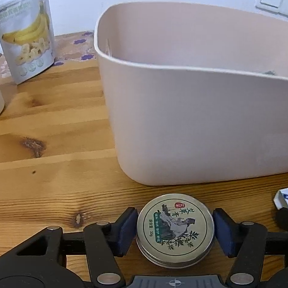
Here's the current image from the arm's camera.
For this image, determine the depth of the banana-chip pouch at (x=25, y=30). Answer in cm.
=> 29
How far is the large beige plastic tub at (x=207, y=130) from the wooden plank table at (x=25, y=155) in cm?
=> 19
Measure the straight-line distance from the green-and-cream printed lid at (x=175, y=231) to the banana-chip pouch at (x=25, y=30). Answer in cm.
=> 36
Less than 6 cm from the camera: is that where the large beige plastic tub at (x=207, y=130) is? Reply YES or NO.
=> NO
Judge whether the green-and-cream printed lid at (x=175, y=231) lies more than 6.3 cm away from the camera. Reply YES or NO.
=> YES
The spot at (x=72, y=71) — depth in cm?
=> 35
